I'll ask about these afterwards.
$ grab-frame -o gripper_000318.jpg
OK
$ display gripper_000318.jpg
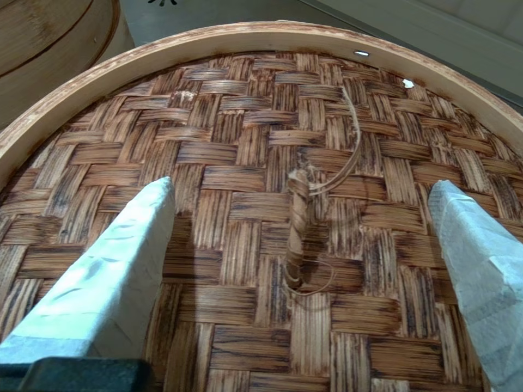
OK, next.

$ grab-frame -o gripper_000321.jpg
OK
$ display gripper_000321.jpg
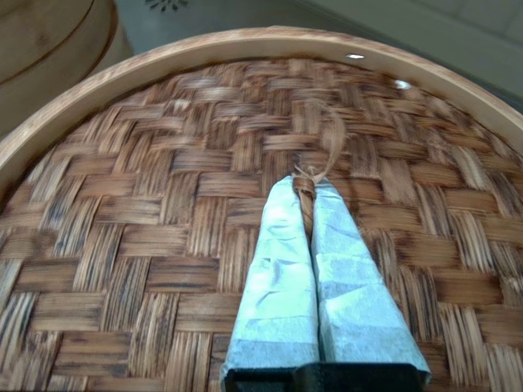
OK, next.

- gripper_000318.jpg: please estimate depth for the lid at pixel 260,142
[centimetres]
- Around 16.9 centimetres
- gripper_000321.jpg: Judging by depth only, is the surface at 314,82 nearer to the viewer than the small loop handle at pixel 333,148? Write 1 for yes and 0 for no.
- 0
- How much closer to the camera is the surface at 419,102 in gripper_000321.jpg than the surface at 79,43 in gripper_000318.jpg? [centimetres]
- 9.1 centimetres
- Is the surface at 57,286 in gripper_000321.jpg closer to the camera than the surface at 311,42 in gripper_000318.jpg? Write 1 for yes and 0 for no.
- 1
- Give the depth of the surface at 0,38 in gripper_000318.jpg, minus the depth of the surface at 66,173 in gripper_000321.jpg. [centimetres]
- 5.2 centimetres
